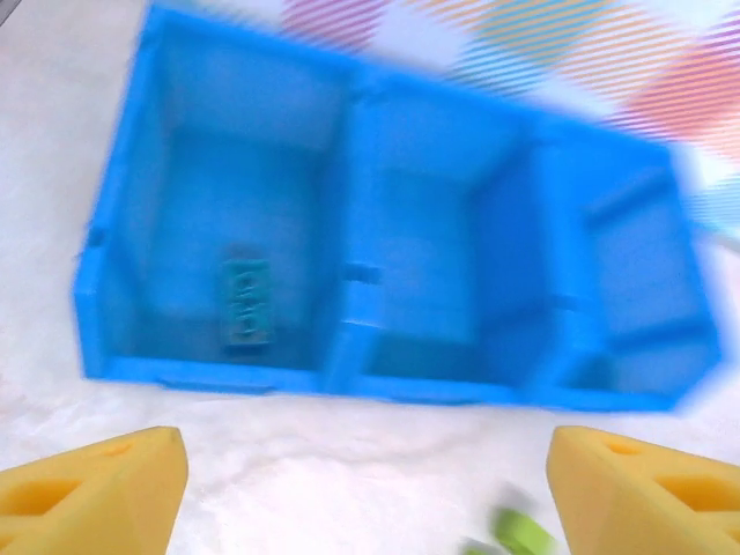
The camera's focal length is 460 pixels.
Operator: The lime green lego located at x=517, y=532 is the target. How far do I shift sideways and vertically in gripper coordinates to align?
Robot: right: 11.6 cm / down: 24.8 cm
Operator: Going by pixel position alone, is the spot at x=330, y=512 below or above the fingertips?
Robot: below
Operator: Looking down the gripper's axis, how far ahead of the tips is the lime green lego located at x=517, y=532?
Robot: 15.3 cm
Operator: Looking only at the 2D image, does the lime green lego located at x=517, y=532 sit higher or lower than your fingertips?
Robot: lower
